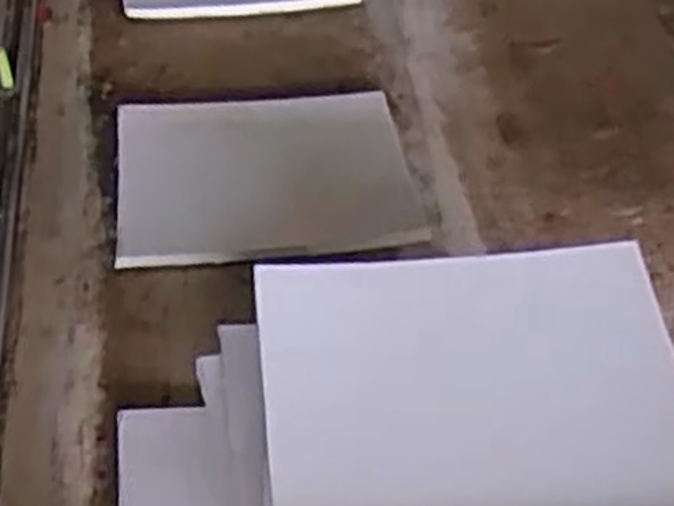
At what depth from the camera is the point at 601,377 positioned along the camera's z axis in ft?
2.231

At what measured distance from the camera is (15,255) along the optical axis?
0.900m

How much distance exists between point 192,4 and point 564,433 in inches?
26.11

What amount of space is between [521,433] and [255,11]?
627 mm

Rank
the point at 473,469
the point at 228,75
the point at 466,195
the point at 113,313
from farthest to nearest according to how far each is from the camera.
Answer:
the point at 228,75
the point at 466,195
the point at 113,313
the point at 473,469

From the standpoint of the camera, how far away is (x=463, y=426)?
658mm

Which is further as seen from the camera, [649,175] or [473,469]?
[649,175]

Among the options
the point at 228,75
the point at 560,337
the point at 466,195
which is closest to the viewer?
the point at 560,337

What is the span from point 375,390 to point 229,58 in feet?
1.761

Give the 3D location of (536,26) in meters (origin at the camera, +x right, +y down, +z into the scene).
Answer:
(0.209, -0.236, 1.142)

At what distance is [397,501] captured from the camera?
0.609m

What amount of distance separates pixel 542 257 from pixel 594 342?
7.5 cm

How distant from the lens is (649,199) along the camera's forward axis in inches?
38.67

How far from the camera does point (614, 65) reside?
1.111 meters

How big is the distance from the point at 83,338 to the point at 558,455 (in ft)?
1.321

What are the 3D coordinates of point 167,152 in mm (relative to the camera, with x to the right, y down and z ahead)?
(-156, -92, 984)

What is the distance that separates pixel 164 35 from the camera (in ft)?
3.651

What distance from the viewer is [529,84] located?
3.476 ft

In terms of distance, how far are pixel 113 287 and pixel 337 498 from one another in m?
0.351

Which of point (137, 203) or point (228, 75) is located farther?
point (228, 75)

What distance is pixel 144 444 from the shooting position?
77.7cm

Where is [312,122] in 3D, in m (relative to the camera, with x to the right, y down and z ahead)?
(-0.024, -0.123, 1.015)

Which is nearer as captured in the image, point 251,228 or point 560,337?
point 560,337
